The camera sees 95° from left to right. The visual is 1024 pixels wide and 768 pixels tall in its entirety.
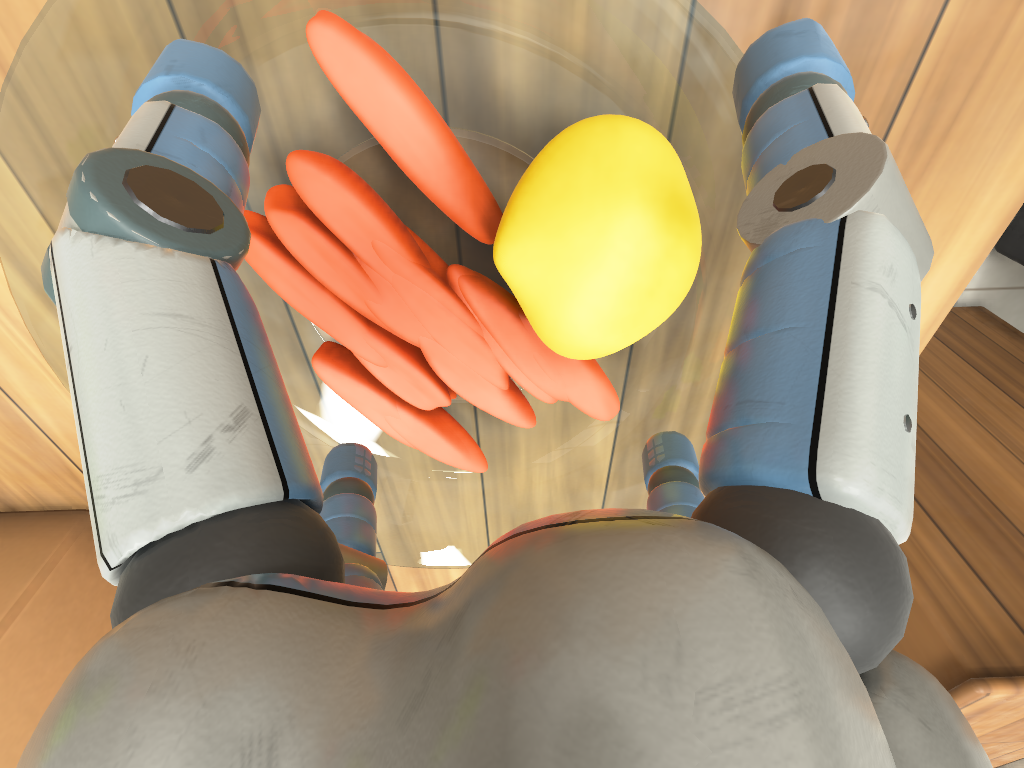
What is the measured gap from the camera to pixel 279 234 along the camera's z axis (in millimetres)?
232

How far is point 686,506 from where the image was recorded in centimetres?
15.5

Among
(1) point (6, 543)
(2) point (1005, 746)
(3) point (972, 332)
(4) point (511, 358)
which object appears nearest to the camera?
(4) point (511, 358)

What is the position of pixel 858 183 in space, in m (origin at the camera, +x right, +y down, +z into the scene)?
(0.047, -0.027, 0.064)

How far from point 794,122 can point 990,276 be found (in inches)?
69.30

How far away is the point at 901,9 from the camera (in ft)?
0.73

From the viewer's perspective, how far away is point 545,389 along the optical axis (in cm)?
30.0

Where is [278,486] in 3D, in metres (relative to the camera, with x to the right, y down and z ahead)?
(-0.026, 0.012, 0.053)

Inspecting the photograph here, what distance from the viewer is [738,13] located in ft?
0.73

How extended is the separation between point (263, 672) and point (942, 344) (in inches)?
63.96

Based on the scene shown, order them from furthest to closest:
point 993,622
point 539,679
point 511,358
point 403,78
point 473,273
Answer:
point 993,622, point 511,358, point 473,273, point 403,78, point 539,679

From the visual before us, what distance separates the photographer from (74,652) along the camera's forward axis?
1.413 feet

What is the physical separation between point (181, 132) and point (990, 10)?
0.35 m

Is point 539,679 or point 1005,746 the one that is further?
point 1005,746

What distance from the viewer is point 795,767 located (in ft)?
0.08

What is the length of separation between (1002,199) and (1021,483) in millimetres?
929

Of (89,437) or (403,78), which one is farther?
(403,78)

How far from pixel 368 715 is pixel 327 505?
137 millimetres

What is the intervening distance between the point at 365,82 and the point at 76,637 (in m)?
0.55

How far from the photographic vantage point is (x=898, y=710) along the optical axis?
1.87 inches

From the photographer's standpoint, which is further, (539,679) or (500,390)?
(500,390)

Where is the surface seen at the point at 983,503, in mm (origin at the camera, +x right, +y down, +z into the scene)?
(848, 215, 841)

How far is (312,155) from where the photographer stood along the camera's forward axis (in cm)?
21.4
